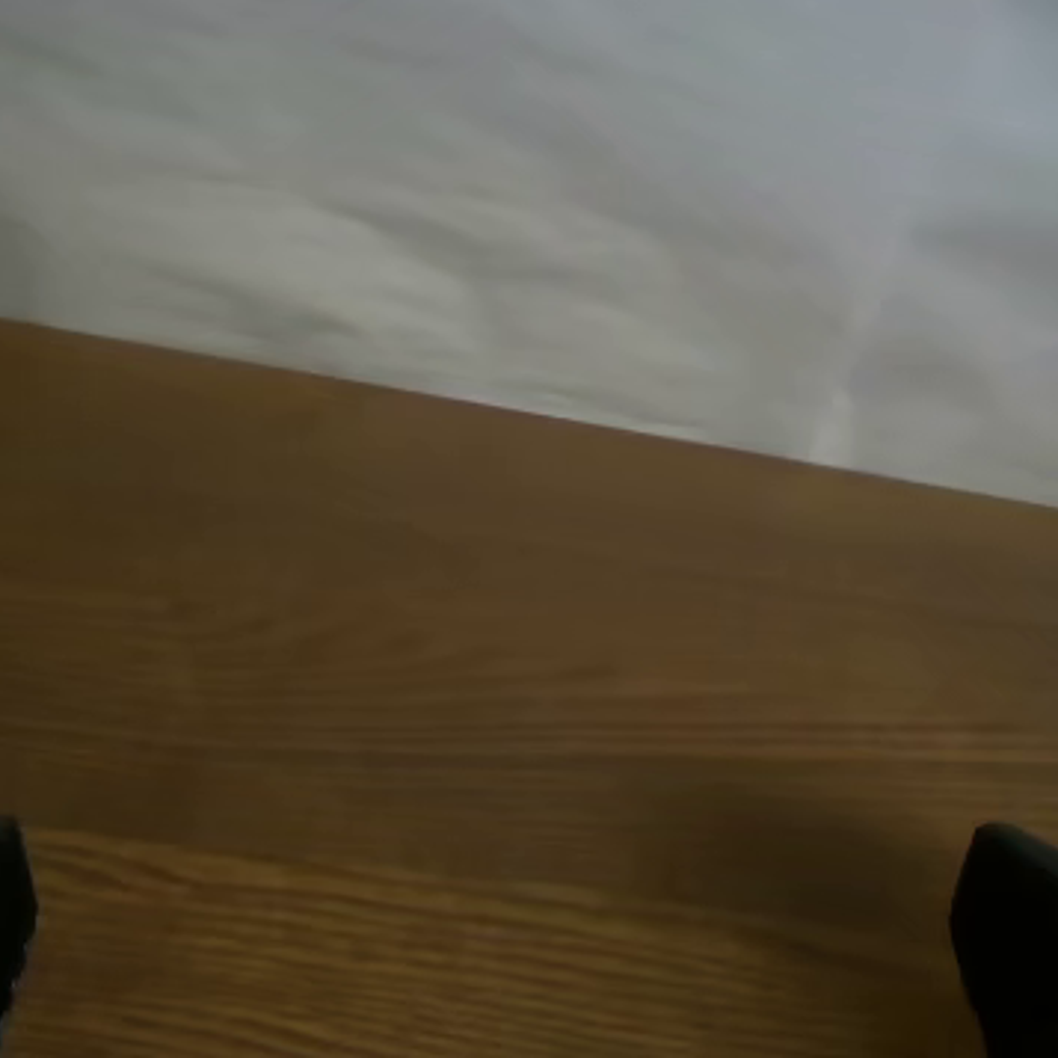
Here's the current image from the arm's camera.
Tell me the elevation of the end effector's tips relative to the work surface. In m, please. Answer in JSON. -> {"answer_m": 0.174}
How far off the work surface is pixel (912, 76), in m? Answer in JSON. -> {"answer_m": 0.245}
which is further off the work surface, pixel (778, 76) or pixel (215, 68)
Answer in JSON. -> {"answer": "pixel (778, 76)"}
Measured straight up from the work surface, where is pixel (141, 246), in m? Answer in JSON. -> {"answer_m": 0.064}
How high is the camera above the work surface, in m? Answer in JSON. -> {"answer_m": 0.253}
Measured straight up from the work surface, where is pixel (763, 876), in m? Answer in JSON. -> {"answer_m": 0.000}
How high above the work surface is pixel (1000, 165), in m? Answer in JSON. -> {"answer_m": 0.210}
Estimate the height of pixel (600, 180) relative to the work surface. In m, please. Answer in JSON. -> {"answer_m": 0.155}
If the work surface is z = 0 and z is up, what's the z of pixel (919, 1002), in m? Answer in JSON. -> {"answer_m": 0.000}
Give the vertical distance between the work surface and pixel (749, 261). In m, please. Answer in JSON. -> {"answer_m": 0.126}
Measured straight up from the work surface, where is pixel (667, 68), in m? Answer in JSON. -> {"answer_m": 0.221}
